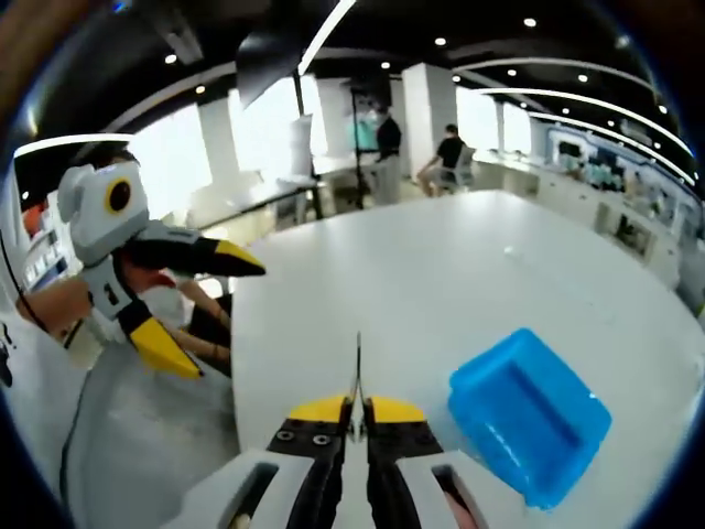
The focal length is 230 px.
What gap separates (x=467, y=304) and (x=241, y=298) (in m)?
0.407

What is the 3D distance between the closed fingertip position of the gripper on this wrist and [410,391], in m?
0.138

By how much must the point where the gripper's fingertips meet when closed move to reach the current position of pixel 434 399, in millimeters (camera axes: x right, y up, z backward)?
(82, -67, -96)

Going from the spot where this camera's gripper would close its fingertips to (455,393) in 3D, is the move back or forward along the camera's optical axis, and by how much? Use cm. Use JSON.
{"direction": "forward", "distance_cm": 6.1}

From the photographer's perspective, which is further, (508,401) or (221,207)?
(221,207)

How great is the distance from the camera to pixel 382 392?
0.239 metres

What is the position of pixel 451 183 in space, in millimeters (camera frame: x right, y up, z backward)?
(1117, 1144, -2395)

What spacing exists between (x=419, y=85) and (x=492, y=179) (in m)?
1.897

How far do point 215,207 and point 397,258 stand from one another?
423.3 centimetres

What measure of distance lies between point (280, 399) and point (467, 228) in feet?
1.918

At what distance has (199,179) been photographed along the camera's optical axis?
3.170 metres

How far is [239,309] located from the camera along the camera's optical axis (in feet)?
1.287

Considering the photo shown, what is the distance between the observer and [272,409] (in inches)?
9.03

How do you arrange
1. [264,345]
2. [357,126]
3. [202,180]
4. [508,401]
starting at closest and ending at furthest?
[508,401], [264,345], [357,126], [202,180]

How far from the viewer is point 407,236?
22.06 inches

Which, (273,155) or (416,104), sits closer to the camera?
(273,155)

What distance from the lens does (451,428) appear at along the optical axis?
19.0 centimetres

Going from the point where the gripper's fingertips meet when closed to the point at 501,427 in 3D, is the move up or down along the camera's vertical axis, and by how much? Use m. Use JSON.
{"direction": "down", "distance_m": 0.089}

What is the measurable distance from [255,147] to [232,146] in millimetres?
409

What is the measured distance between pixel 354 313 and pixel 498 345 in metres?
0.213

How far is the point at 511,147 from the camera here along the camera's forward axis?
3.831m

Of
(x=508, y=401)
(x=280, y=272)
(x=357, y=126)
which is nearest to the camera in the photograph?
(x=508, y=401)

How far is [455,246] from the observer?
498 mm

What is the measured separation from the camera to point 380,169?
2117 millimetres

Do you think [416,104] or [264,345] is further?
[416,104]

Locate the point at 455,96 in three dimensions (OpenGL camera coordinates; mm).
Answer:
(1656, 3061, -2690)

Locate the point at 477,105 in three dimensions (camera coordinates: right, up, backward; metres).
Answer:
(2.501, 3.610, -3.269)
